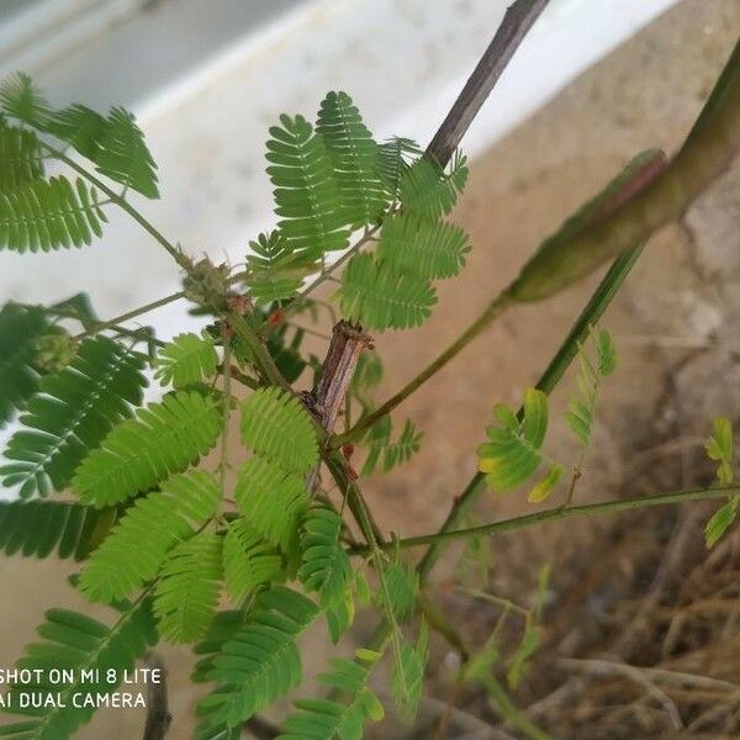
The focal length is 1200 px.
1. how wide the green leaflet at 148,448 is?
Maybe 13 mm.
2. Give me the width of the green stem at 563,516, please.
About 2 mm across.
